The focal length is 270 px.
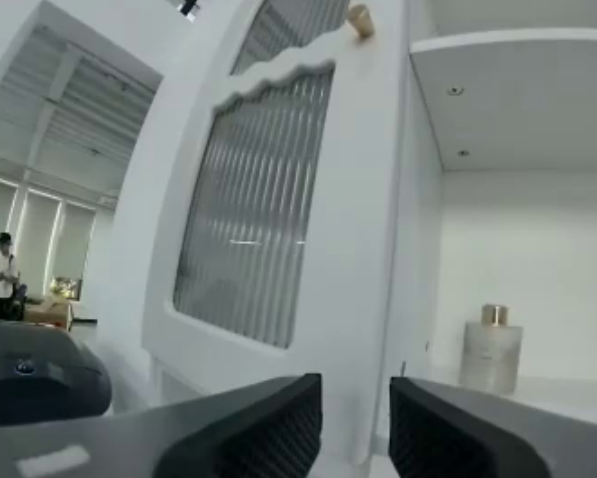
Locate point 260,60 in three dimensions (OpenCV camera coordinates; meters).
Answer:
(-0.051, -0.207, 0.294)

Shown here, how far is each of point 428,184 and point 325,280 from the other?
0.556 ft

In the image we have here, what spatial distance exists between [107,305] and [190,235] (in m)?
1.12

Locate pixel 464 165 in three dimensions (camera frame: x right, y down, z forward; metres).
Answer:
(0.231, -0.109, 0.335)

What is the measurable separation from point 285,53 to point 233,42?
0.499 feet

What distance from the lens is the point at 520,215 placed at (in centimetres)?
29.3

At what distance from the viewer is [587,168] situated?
0.779 ft

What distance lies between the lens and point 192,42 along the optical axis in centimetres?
126.2

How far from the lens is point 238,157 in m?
0.27

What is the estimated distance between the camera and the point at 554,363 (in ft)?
0.75

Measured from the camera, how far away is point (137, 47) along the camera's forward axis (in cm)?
122.5

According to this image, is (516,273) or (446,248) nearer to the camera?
(516,273)

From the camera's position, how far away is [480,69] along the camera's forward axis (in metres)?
0.18

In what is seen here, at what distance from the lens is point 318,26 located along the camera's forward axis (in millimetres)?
246

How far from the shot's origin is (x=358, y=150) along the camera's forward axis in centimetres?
17.9

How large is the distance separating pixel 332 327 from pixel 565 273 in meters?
0.33

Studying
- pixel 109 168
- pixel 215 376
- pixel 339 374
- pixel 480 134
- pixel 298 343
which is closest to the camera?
pixel 339 374

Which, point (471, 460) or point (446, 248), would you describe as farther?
point (446, 248)

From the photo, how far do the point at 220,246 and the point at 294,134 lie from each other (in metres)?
0.12

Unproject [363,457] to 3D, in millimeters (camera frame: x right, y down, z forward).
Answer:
(34, 134, 136)

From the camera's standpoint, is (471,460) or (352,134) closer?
(471,460)

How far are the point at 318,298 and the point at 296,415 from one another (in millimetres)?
93

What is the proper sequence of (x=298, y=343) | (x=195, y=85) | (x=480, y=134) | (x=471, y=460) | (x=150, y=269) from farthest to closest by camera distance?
(x=195, y=85), (x=150, y=269), (x=480, y=134), (x=298, y=343), (x=471, y=460)
